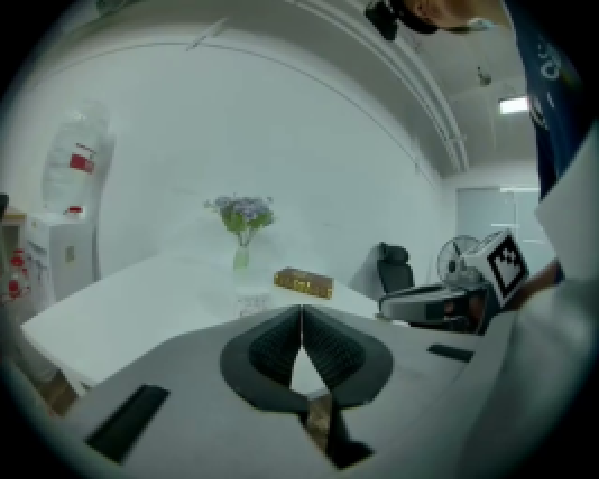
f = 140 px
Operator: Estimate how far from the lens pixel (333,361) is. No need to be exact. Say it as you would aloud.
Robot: six centimetres
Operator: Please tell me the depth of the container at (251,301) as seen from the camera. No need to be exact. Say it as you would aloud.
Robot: twenty-six centimetres
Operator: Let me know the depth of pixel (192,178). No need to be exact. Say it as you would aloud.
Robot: fifty-four centimetres
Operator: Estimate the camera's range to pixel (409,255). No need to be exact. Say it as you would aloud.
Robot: one hundred forty-nine centimetres
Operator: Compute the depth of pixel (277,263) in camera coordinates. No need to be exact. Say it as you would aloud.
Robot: seventy-six centimetres
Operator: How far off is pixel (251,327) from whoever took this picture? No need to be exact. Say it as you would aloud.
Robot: seven centimetres
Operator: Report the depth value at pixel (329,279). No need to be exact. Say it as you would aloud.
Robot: sixty-two centimetres
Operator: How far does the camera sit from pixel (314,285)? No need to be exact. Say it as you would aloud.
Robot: fifty-one centimetres
